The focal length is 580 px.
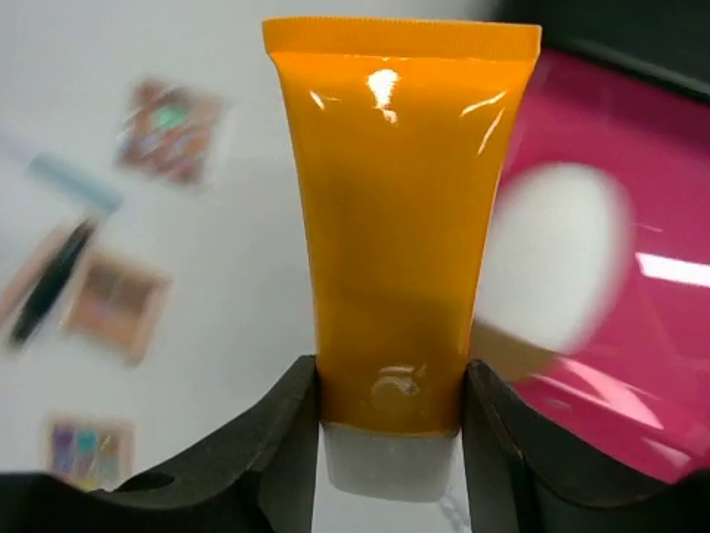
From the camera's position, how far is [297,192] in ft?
1.311

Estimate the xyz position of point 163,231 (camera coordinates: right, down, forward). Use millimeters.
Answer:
(-135, -25, 424)

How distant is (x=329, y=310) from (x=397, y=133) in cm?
3.9

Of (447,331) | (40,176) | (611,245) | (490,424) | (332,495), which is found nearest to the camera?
(490,424)

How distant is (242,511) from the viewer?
0.068 m

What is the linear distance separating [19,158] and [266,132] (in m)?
0.194

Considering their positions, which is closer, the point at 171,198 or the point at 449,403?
the point at 449,403

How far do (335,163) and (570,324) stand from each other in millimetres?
170

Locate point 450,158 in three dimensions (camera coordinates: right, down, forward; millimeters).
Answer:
(17, -19, 101)

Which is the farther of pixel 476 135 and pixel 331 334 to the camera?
pixel 331 334

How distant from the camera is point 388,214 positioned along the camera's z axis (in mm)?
107

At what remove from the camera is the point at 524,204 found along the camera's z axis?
245mm

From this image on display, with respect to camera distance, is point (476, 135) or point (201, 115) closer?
point (476, 135)

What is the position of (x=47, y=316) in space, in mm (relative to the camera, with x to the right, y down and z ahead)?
(-228, 38, 449)

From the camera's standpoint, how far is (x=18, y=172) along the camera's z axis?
0.452m

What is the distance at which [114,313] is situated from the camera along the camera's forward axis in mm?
433

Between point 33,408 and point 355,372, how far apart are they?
0.419 metres

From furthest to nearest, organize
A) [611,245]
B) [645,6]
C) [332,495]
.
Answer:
[332,495], [611,245], [645,6]

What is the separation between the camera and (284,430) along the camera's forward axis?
9.6 centimetres

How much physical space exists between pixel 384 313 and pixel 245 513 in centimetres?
5.5

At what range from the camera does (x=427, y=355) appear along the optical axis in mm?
121

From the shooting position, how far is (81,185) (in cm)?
43.9

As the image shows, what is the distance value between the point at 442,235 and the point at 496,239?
0.474 feet
